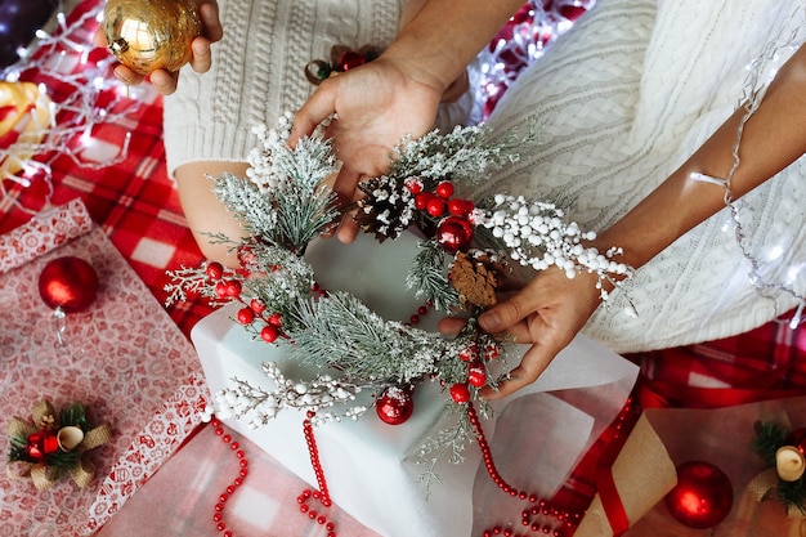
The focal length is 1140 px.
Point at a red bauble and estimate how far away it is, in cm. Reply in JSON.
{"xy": [699, 496], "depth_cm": 109.1}
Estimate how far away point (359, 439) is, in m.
0.966
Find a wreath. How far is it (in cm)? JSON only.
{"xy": [433, 273], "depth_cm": 96.7}
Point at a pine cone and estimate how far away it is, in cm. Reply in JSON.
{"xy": [384, 209], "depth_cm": 98.0}
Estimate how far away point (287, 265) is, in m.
0.960
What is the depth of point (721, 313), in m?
1.091
